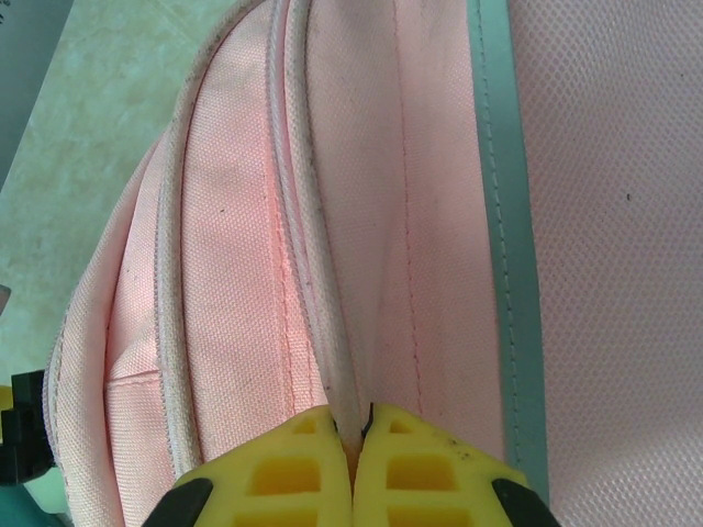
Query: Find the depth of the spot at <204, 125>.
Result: ~0.110 metres
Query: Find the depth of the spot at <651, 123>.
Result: ~0.094 metres
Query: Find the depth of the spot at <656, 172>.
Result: ~0.094 metres
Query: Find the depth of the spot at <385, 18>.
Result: ~0.103 metres
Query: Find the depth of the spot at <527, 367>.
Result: ~0.092 metres
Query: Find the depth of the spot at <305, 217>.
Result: ~0.081 metres
